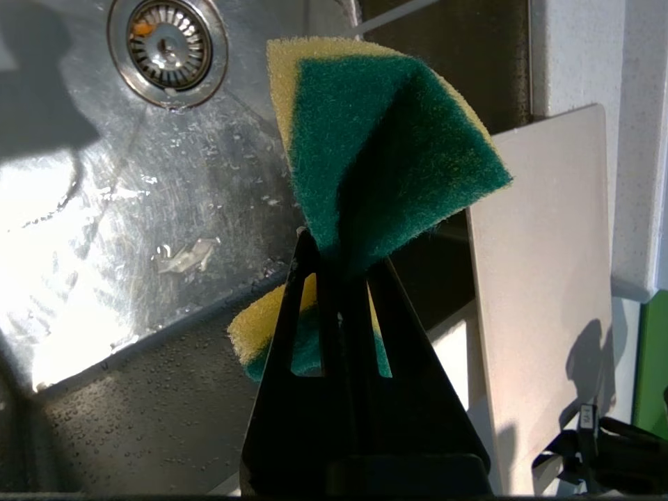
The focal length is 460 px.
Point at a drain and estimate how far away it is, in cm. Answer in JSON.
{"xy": [168, 44], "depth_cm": 42.9}
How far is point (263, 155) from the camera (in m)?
0.504
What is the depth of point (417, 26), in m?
0.465
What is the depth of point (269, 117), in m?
0.502
